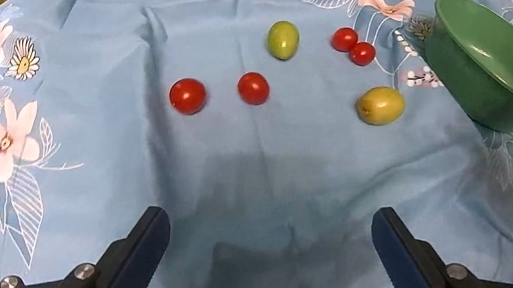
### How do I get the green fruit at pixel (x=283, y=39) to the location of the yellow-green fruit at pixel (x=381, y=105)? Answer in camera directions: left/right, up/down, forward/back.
right: 84 millimetres, down: 70 millimetres, back: 42 millimetres

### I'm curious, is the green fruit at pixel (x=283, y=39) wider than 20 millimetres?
yes

